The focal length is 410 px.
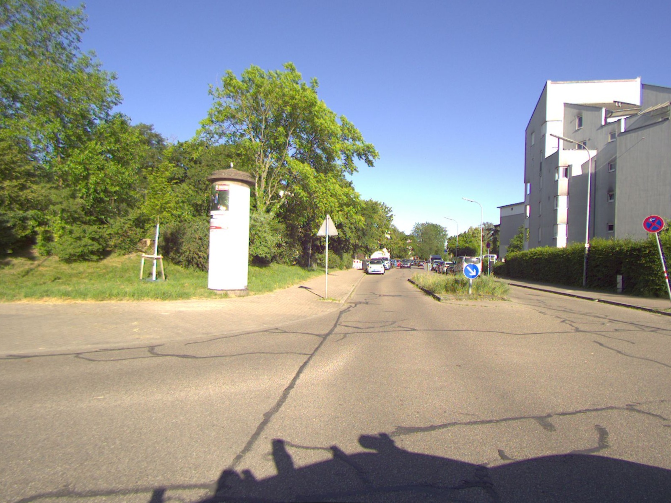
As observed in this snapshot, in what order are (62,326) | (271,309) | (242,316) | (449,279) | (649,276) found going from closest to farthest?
(62,326), (242,316), (271,309), (449,279), (649,276)

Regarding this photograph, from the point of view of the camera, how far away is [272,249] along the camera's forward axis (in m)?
28.3

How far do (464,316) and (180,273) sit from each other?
12.5 m

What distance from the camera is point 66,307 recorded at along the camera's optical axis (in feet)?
31.7

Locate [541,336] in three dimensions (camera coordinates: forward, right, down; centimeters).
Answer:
(807, 398, 159)

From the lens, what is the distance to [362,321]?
9.54 m

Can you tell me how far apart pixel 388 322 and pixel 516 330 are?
2.64 metres

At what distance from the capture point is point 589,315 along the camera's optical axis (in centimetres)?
1157

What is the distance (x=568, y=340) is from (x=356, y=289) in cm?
1074

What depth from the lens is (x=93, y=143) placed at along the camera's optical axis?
17.9m

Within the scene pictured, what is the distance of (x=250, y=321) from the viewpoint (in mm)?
9216

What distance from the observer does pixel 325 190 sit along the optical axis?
2558 centimetres

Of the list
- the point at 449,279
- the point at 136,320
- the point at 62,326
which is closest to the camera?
the point at 62,326

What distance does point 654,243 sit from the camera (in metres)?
19.0

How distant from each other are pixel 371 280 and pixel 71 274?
49.8ft

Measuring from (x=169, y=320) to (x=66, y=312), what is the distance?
8.20ft

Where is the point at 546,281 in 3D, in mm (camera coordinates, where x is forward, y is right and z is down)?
(27121, 13661, 1854)

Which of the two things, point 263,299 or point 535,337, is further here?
point 263,299

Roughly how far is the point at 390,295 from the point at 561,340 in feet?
25.8

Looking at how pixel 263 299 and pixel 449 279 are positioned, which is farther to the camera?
pixel 449 279

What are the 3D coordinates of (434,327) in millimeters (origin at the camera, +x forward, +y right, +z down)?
(8803, 2102, 1565)

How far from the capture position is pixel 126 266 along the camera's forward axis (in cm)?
1814

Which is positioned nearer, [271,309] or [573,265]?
[271,309]
